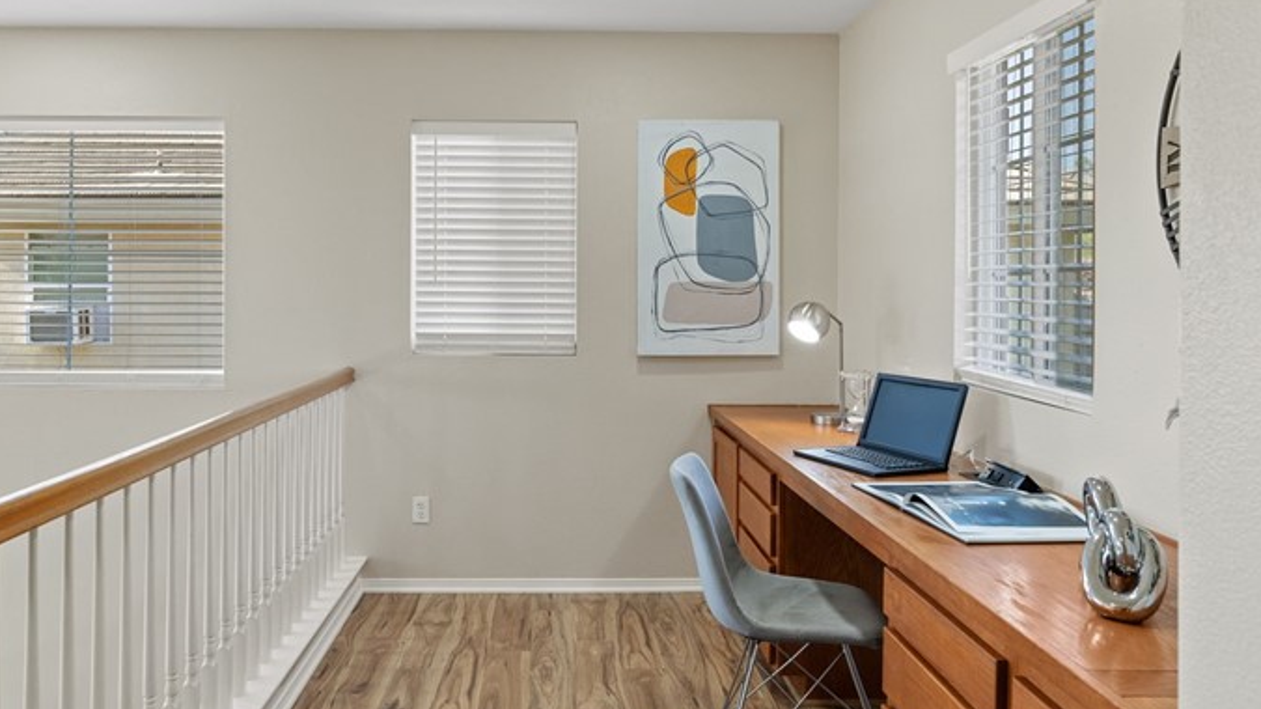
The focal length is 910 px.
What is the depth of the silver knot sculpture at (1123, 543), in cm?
142.0
